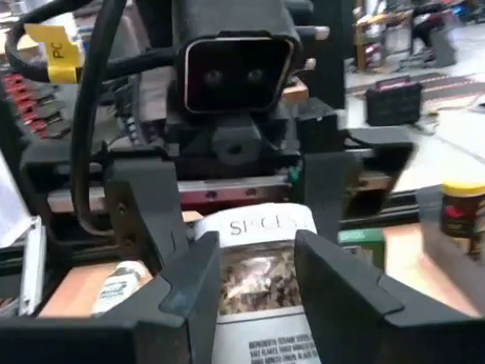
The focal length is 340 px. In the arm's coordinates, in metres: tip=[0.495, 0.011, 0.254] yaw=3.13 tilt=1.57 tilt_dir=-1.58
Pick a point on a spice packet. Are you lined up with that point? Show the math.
Spice packet: pixel (261, 279)
Going straight down, the gripper lands at: (259, 271)
Gap right in the picture ≈ 0.001 m
Gap up in the picture ≈ -0.001 m
Picture right, in the arm's axes = (cos(yaw), sin(yaw)) = (cos(3.13), sin(3.13)) = (-1.000, 0.012)
Picture up, in the arm's axes = (-sin(yaw), cos(yaw)) = (-0.012, -1.000)
Move = gap right × picture right + gap up × picture up = 0.001 × (-1.000, 0.012) + (-0.001) × (-0.012, -1.000) = (-0.001, 0.001) m
New position = tip + move = (0.495, 0.011) + (-0.001, 0.001) = (0.494, 0.012) m
Distance to move = √((-0.001)² + 0.001²) = 0.001 m
Lined up (within 0.02 m)? 0.001 < 0.02, so yes
